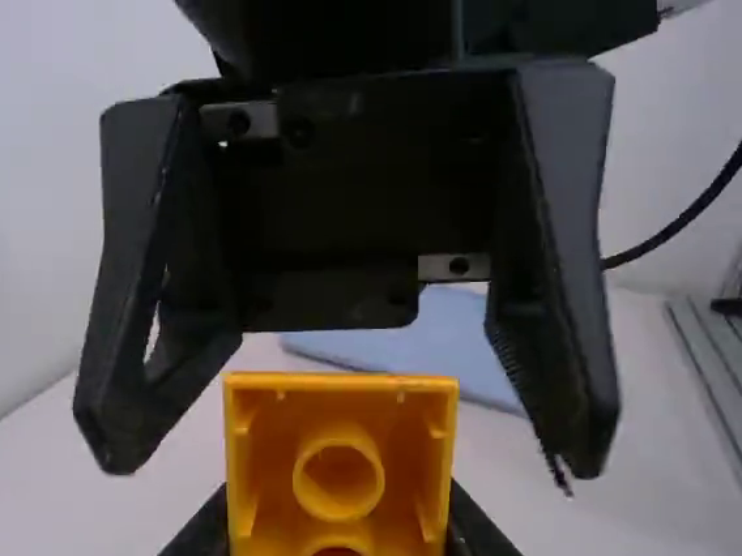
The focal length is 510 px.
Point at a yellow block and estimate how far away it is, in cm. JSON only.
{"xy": [340, 457], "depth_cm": 8.3}
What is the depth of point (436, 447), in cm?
7.3
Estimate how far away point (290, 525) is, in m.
0.081
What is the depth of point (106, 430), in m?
0.070
